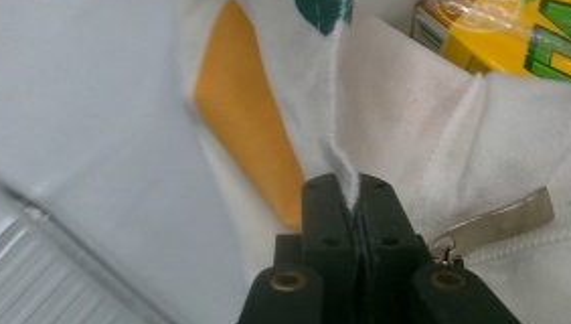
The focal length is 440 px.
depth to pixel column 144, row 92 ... 23.4 cm
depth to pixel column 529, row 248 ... 14.2 cm
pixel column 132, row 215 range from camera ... 20.5 cm
